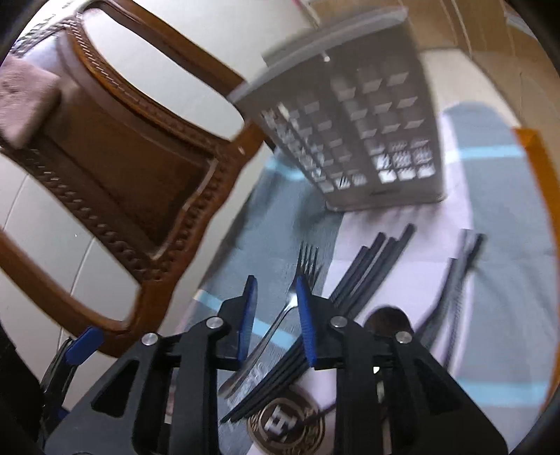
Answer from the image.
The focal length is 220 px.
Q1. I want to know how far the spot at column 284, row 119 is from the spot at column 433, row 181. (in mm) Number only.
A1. 137

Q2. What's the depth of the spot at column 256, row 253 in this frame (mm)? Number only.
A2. 266

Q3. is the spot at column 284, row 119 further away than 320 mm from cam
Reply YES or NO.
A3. NO.

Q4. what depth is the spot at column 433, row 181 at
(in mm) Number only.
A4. 147

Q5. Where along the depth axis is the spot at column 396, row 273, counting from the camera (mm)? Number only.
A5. 151

